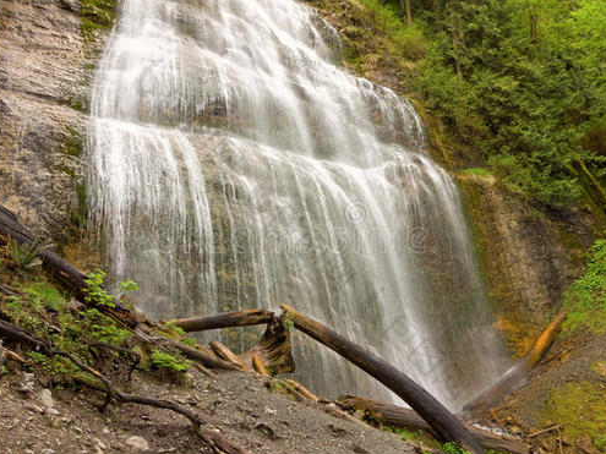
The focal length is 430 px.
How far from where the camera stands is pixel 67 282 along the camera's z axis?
403cm

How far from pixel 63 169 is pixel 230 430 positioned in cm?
544

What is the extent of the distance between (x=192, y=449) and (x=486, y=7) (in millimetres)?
19798

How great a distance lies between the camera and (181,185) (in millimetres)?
7745

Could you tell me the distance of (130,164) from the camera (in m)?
7.56

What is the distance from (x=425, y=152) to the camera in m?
13.7

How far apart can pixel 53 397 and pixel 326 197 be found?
7.65m

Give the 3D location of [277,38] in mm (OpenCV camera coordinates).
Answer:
(-913, -6667, 15130)

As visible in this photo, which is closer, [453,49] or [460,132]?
[460,132]

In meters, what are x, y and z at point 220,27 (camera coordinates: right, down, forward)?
(-2.67, -6.49, 13.90)

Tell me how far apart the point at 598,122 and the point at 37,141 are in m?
17.1

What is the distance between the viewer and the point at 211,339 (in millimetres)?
6665

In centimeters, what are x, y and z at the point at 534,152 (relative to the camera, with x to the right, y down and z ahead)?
(751, -243, 1401)

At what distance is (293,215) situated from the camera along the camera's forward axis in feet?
29.3

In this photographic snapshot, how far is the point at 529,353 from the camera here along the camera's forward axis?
34.0ft

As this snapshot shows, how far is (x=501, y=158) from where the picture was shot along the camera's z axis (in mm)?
14503

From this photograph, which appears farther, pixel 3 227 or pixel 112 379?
pixel 3 227

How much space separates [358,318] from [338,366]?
4.64 ft

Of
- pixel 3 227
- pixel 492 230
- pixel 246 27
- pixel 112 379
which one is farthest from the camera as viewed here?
pixel 246 27

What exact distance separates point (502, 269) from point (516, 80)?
8410 millimetres

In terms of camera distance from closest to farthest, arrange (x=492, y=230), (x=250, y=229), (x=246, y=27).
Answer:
(x=250, y=229)
(x=492, y=230)
(x=246, y=27)

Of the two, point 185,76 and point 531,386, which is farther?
point 185,76

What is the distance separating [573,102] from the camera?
1474 centimetres
